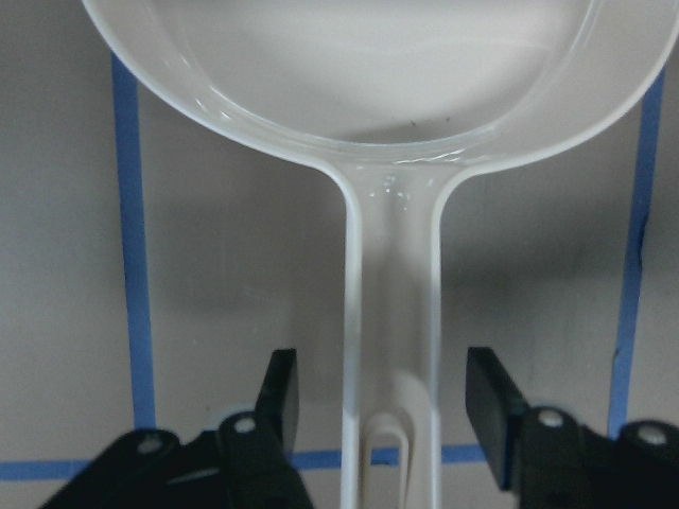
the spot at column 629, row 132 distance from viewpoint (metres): 0.238
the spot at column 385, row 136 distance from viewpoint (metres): 0.193
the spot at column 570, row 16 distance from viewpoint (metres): 0.182
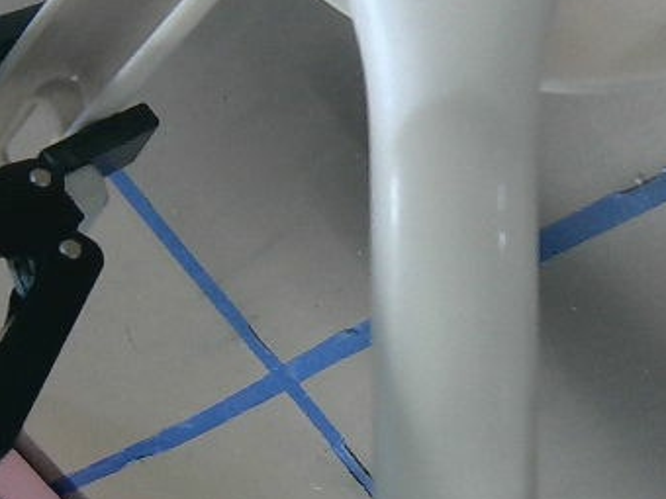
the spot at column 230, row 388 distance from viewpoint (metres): 0.411
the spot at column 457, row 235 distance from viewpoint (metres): 0.119
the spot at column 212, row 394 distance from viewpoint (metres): 0.419
